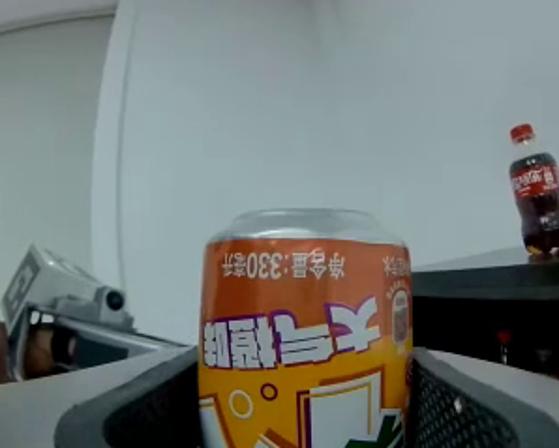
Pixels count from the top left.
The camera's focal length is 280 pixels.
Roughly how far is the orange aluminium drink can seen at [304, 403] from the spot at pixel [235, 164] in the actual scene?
About 104.8 centimeters
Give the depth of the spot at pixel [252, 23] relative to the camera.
About 120.0 centimeters
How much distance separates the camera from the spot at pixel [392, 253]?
About 7.1 centimeters
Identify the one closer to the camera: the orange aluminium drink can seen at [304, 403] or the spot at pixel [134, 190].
The orange aluminium drink can seen at [304, 403]
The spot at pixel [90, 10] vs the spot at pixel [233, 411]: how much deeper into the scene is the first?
About 105.6 centimeters
